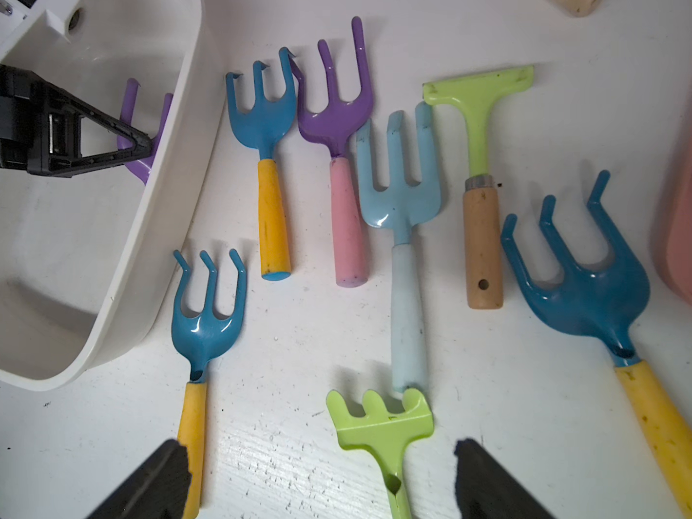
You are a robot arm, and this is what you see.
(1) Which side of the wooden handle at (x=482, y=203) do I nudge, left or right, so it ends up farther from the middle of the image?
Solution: left
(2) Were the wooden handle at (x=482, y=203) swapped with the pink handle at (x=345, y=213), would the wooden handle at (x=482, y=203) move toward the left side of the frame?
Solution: yes
